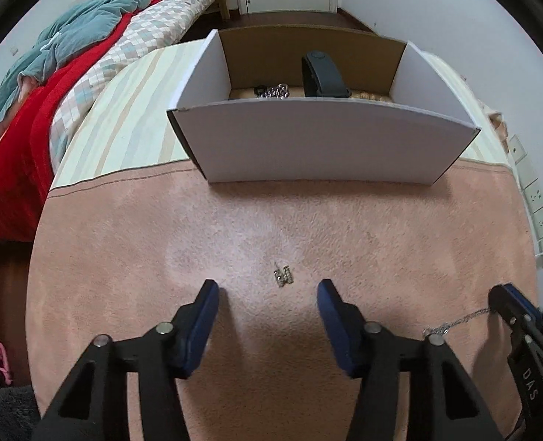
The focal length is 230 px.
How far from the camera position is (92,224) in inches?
6.07

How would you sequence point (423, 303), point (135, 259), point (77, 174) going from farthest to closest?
1. point (77, 174)
2. point (135, 259)
3. point (423, 303)

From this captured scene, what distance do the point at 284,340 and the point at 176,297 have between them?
2.85 inches

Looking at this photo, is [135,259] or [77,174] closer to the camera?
[135,259]

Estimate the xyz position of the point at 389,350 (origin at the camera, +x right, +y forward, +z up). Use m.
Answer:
(0.041, 0.061, -0.045)

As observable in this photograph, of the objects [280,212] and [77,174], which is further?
[77,174]

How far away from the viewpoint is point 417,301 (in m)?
0.120

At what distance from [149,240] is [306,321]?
12.0cm

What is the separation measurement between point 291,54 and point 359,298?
0.208 meters

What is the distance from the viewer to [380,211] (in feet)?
0.480

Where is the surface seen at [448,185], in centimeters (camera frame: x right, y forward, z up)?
(15.6, 15.3, 3.2)

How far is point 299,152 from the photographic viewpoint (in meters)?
0.129

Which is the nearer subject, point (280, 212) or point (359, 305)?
point (359, 305)

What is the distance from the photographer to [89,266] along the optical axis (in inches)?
5.47

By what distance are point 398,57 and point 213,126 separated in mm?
194

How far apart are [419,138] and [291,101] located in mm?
80

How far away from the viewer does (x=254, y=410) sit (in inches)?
3.93

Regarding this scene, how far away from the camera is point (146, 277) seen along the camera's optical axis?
135 millimetres

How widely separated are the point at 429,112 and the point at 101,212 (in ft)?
0.813

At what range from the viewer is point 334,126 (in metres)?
0.107

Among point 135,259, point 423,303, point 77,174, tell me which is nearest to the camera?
point 423,303

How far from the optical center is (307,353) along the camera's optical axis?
0.114 meters

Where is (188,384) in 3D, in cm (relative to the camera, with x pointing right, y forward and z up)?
(-5.1, 10.7, -10.2)
